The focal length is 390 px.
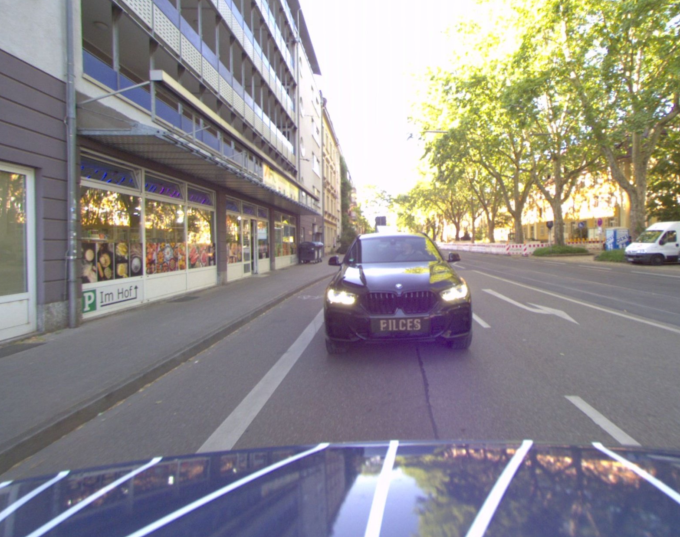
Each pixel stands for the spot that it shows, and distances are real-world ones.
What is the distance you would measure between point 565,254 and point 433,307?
3208 centimetres

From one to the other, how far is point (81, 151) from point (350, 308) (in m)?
5.60

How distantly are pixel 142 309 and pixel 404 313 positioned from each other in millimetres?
6709

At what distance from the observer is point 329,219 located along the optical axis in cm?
4247

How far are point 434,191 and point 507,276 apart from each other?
174 feet

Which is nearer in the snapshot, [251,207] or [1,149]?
[1,149]

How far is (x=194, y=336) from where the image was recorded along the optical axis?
7107 mm

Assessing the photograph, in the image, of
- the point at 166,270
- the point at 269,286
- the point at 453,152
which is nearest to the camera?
the point at 166,270

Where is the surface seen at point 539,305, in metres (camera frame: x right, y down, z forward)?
(4.89, 0.91, 9.05)

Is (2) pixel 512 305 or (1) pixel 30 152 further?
(2) pixel 512 305

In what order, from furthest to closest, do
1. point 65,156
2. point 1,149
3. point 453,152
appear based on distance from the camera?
point 453,152
point 65,156
point 1,149

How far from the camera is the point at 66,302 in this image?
6.88m

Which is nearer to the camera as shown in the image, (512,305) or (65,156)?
(65,156)

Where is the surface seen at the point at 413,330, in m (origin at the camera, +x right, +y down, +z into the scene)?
(0.91, 0.73, 4.66)

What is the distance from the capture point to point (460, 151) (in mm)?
35014

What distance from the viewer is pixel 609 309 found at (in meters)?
8.00

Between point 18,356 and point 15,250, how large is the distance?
4.89ft

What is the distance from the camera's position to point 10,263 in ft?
20.5

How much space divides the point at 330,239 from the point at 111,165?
3526 centimetres

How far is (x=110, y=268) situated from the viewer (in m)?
8.26

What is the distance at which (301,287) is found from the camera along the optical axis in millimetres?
13930

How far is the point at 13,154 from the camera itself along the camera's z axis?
19.8 feet

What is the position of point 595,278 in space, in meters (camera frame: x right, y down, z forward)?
(9.88, 0.41, 13.96)
